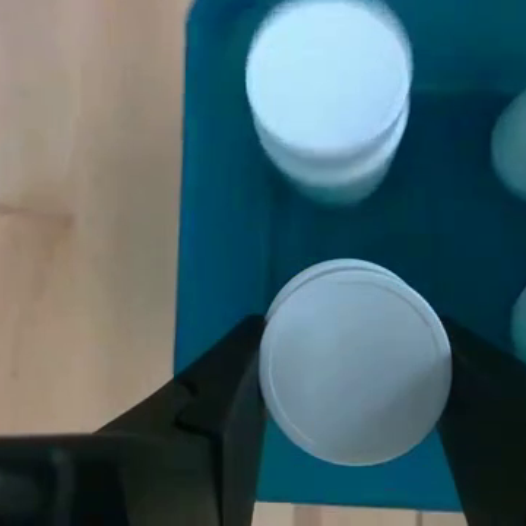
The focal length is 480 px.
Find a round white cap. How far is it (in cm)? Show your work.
Location: (354, 351)
Endpoints: (355, 271), (355, 463)
Apparent size = 463 - 271 = 192 px
Real size ≈ 3.7 cm
Depth = focal length × real size / apparent size = 480 × 3.7 / 192 = 9.2 cm
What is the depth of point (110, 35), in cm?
18.6
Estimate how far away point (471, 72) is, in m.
0.156
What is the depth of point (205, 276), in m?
0.119
